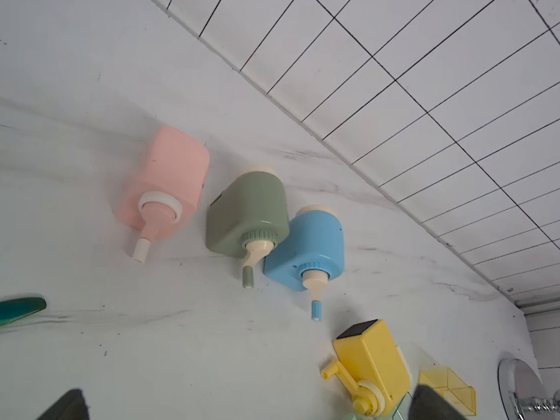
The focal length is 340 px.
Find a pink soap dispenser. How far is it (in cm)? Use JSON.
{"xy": [163, 190], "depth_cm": 26.2}
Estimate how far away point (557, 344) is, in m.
0.74
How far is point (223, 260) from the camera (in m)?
0.36
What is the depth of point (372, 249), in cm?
53.8
